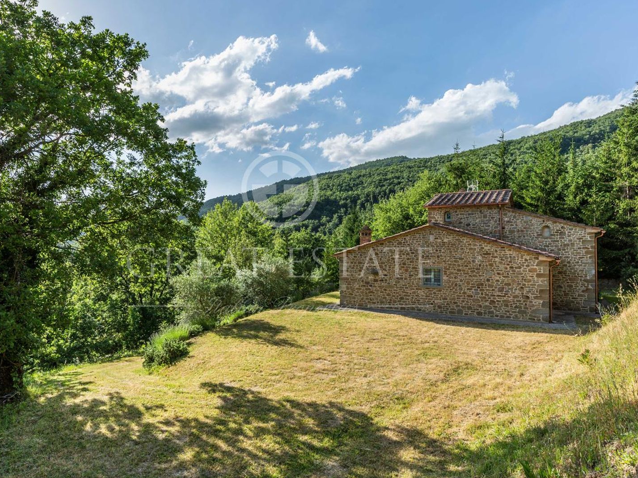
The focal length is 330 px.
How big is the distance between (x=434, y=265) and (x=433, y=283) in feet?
2.78

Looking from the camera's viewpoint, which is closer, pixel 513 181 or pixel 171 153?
pixel 171 153

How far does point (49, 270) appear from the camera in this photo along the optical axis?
713 centimetres

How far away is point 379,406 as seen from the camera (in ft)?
21.5

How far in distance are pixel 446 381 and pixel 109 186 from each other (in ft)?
32.0

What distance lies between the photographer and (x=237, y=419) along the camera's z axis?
605cm

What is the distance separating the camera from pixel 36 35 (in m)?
7.44

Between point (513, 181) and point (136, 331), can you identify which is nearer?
point (136, 331)

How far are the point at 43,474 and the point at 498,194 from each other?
19.1 m

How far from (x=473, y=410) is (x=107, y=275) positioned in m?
8.30

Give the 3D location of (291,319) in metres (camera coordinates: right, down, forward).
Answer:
(-1.27, 3.47, 14.12)

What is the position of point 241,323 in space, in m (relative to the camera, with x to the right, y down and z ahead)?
(-3.42, 3.64, 13.93)

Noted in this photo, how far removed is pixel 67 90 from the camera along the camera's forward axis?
22.1 feet

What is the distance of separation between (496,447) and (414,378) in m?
3.12

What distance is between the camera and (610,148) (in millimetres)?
27829

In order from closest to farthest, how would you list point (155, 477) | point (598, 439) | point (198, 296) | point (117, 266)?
1. point (598, 439)
2. point (155, 477)
3. point (117, 266)
4. point (198, 296)

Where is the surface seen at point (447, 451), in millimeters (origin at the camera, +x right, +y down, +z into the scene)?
(1778, 3026, 4964)

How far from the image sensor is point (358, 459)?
4.82 meters

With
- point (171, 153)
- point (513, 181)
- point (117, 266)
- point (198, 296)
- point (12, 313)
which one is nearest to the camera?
point (12, 313)

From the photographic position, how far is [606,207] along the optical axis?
2425 cm

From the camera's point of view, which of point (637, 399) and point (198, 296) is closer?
point (637, 399)

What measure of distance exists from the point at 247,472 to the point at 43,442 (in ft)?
12.1

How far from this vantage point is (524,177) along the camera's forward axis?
104 feet
